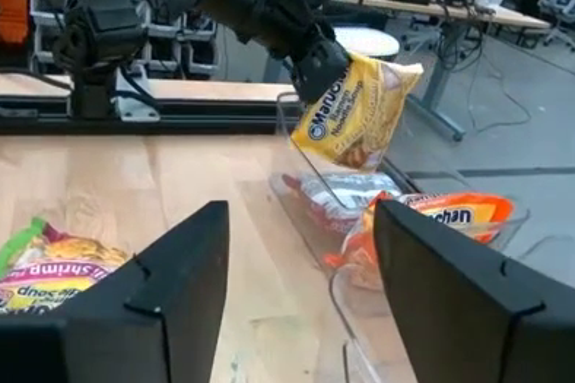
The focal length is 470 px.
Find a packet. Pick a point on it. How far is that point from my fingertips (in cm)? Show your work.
Where the fingertips would meet: pixel (300, 217), depth ≈ 10.9 cm
Packet: pixel (352, 104), depth ≈ 44.9 cm
Forward = object depth − fingertip depth = 44.9 − 10.9 = 34.0 cm
Right of the fingertips ≈ 8.2 cm
Down from the fingertips ≈ -4.9 cm
Total distance = √(forward² + right² + down²) = √(34.0² + 8.2² + (-4.9)²) = 35.3 cm
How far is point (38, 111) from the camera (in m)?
0.583
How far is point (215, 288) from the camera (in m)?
0.086
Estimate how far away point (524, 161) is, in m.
2.805
